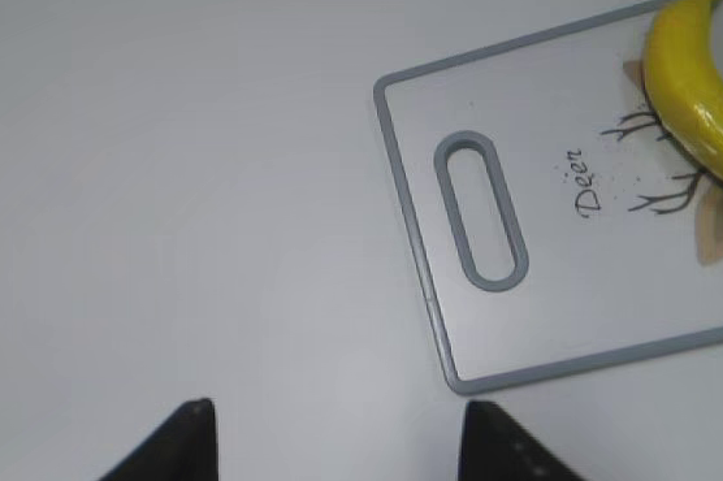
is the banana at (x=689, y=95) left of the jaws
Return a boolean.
false
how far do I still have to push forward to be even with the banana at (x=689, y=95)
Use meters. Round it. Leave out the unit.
0.28
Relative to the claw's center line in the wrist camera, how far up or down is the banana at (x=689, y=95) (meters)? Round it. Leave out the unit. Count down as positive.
-0.04
